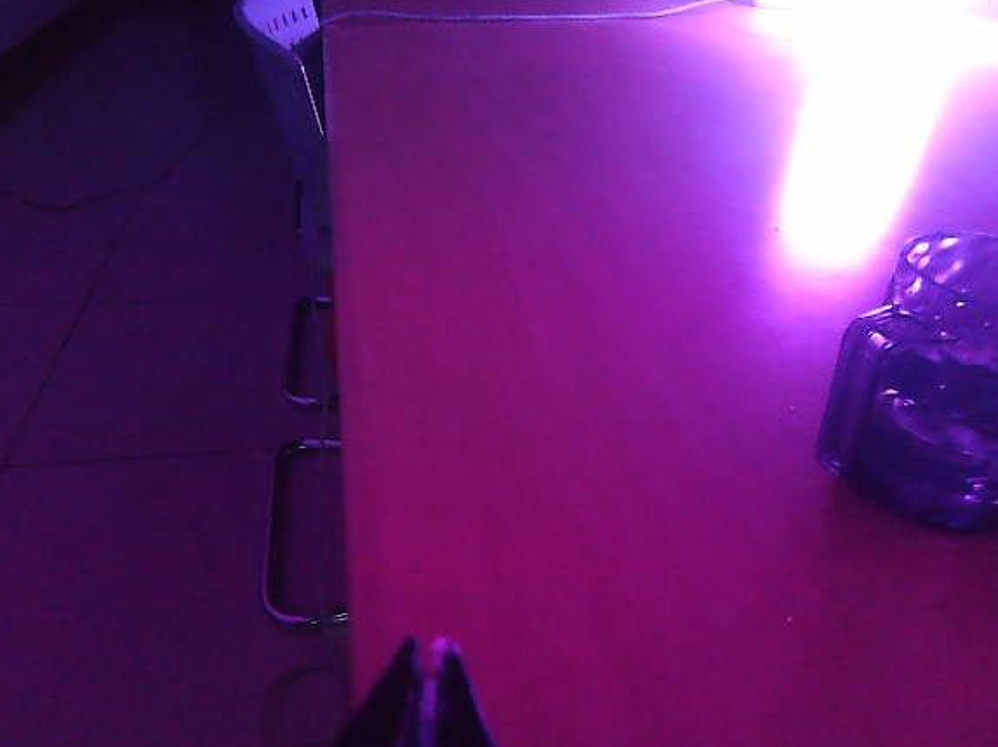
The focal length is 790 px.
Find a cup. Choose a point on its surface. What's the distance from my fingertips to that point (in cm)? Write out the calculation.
Where the fingertips would meet: pixel (424, 669), depth ≈ 9.5 cm
Cup: pixel (943, 383), depth ≈ 28.5 cm
Forward = object depth - fingertip depth = 28.5 - 9.5 = 19.0 cm
Right of the fingertips ≈ 16.8 cm
Down from the fingertips ≈ -2.7 cm
Distance = √(forward² + right² + down²) = √(19.0² + 16.8² + (-2.7)²) = 25.5 cm
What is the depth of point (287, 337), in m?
2.01
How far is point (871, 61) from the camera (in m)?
1.07
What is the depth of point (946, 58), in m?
1.12
